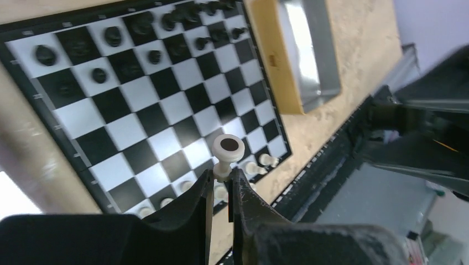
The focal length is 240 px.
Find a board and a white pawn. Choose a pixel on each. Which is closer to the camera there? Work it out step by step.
Board: at (137, 73), depth ~ 25.9 cm
White pawn: at (267, 160), depth ~ 36.2 cm
Comparison: 25.9 < 36.2
Closer to the camera: board
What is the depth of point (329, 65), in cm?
42.3
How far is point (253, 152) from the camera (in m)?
0.362
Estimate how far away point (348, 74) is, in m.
0.515
